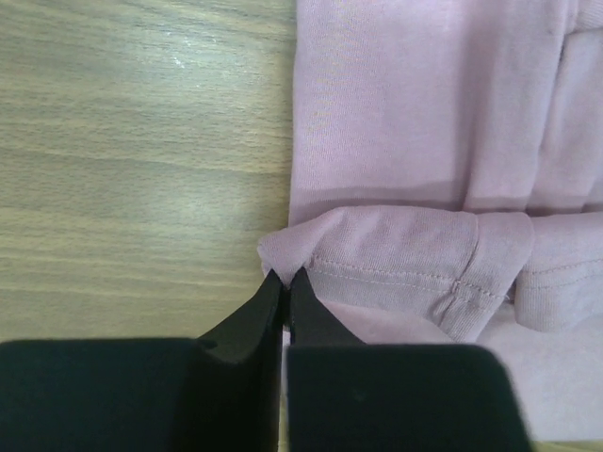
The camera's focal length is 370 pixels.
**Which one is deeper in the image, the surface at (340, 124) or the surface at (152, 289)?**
The surface at (152, 289).

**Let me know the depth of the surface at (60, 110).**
145 mm.

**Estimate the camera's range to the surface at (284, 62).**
138 mm.

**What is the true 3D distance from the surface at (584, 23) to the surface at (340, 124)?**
92 mm.

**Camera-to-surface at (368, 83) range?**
139 mm.

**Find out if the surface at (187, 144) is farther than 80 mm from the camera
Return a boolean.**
True

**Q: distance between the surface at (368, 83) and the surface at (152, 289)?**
134 mm.

